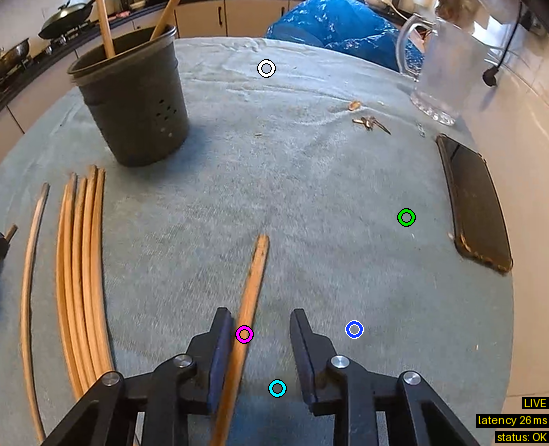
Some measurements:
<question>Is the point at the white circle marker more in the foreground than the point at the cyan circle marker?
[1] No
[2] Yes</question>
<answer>[1]</answer>
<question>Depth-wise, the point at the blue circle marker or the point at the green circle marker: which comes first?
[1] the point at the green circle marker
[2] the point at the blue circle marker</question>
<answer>[2]</answer>
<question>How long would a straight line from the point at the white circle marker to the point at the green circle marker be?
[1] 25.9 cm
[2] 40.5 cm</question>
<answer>[1]</answer>
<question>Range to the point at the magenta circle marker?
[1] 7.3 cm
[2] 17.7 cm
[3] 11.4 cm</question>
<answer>[3]</answer>
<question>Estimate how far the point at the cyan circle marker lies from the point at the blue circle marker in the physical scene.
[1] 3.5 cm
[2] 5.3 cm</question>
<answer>[2]</answer>
